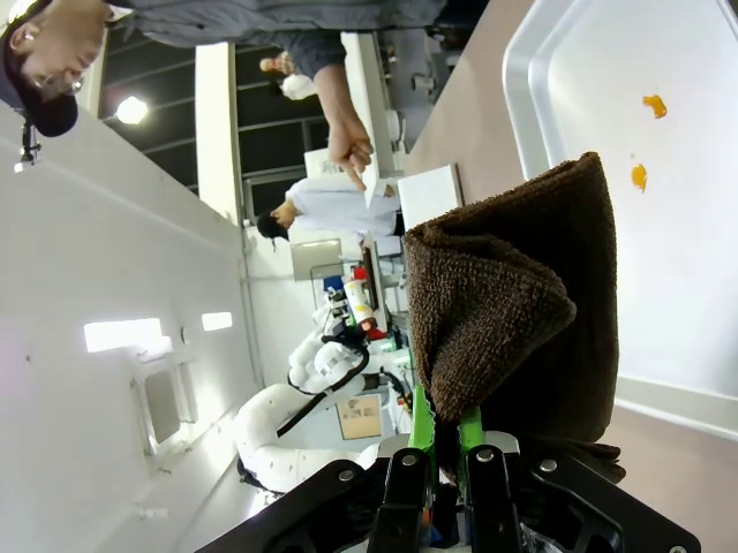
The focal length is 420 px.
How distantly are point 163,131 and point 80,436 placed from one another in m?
4.89

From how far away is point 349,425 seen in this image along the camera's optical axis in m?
3.17

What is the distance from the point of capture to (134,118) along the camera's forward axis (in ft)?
14.19

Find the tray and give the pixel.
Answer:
(542, 104)

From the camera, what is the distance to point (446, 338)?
12.1cm

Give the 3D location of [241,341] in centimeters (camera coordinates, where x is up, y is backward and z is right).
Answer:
(-69.4, -539.8, -160.6)

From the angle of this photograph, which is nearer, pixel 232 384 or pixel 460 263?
pixel 460 263

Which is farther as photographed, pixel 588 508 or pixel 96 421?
pixel 96 421

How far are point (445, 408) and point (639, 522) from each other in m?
0.06

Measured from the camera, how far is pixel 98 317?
2229 millimetres

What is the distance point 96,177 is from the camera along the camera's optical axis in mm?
2350

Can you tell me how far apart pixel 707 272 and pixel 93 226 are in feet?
9.47

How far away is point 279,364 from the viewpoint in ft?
19.37

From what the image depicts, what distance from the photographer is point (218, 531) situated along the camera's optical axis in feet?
10.20

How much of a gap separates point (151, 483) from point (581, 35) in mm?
3019

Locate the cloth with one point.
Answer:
[507,312]

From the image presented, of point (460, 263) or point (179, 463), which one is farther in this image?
point (179, 463)

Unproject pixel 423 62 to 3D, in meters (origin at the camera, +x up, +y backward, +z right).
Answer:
(1.371, -2.280, 0.369)

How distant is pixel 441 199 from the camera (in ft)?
2.27
